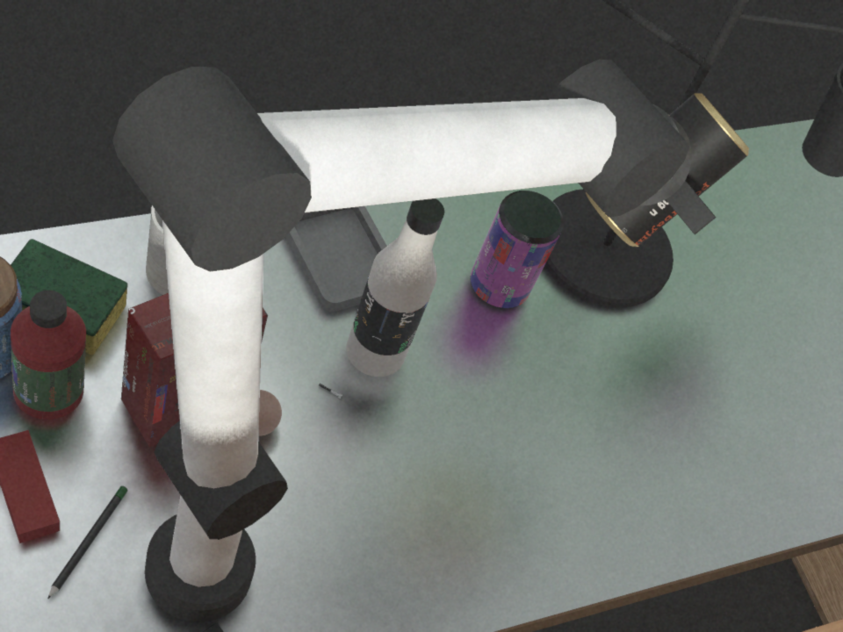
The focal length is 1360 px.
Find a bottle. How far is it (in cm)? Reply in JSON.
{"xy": [48, 357], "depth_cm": 115.3}
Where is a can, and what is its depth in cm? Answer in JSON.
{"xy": [516, 248], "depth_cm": 133.1}
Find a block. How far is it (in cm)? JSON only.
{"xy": [26, 488], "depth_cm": 117.3}
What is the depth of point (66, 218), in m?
2.351
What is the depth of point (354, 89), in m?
2.667
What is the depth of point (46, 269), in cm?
127.6
